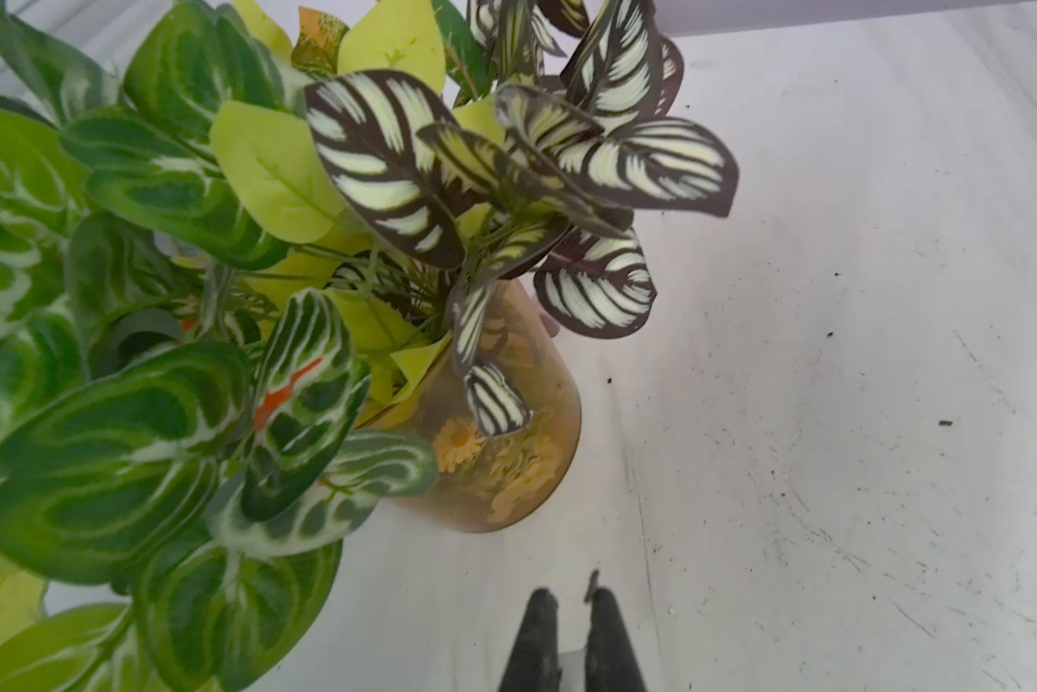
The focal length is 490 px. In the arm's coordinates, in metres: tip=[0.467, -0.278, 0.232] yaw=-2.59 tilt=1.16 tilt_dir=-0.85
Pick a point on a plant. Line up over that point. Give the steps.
Plant: at (140, 404)
Going straight down, the gripper lands at: (578, 616)
Gap right in the picture ≈ -0.078 m
Gap up in the picture ≈ 0.035 m
Picture right, in the arm's axes = (cos(yaw), sin(yaw)) = (cos(-2.59), sin(-2.59)) = (-0.852, -0.524)
Picture up, in the arm's axes = (-sin(yaw), cos(yaw)) = (0.524, -0.852)
Move = gap right × picture right + gap up × picture up = -0.078 × (-0.852, -0.524) + 0.035 × (0.524, -0.852) = (0.085, 0.011) m
New position = tip + move = (0.467, -0.278) + (0.085, 0.011) = (0.552, -0.267) m
Distance to move = √(0.085² + 0.011²) = 0.086 m
Lined up before moving (within 0.02 m)? 0.086 ≥ 0.02, so no
